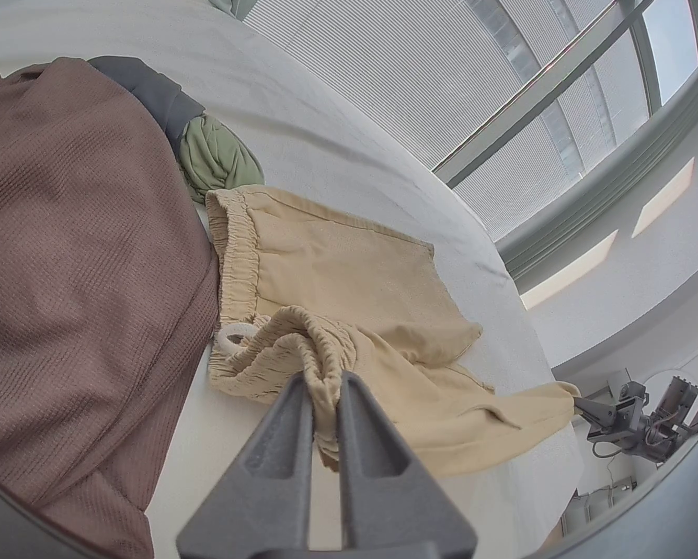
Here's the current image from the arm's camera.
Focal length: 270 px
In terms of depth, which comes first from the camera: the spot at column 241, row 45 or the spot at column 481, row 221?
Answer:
spot at column 241, row 45
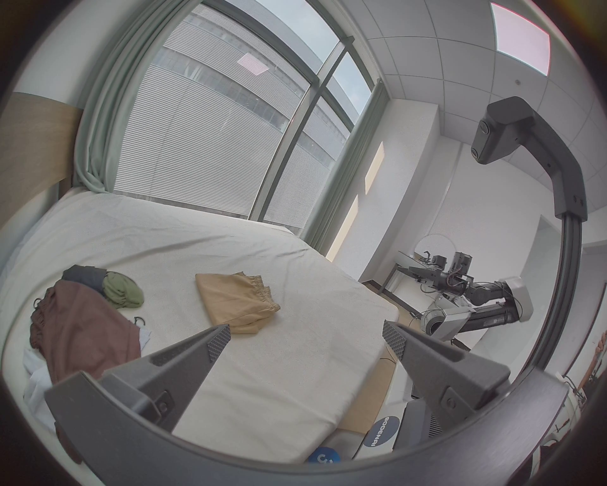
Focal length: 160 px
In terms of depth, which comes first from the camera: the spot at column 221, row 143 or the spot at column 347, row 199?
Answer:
spot at column 221, row 143
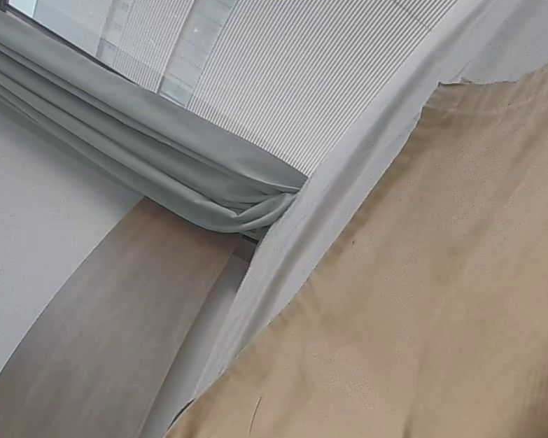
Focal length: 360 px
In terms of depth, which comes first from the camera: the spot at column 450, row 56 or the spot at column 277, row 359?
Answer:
spot at column 277, row 359
